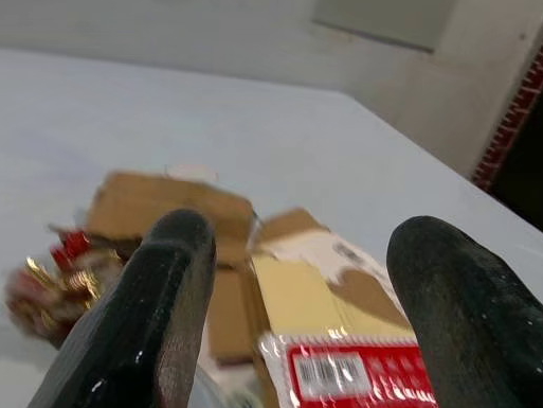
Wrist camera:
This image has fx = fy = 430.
**Question:** Please determine whether point [214, 259] is closer to the camera than point [391, 316]. Write 1 for yes and 0 for no.
**Answer:** 1

**Question:** Let me know the depth of point [337, 11]. A rough figure will do.
**Answer:** 83 cm.

**Question:** How much farther from the viewer is point [370, 30] than point [368, 271]? A rough figure will do.
**Answer:** 57 cm.

**Question:** Is point [159, 268] nearer than 3.4 cm to the camera or not? Write 1 for yes and 0 for no.
**Answer:** 0

**Question:** What's the distance from my viewpoint to point [369, 64]? A rough figure will do.
**Answer:** 87 cm.

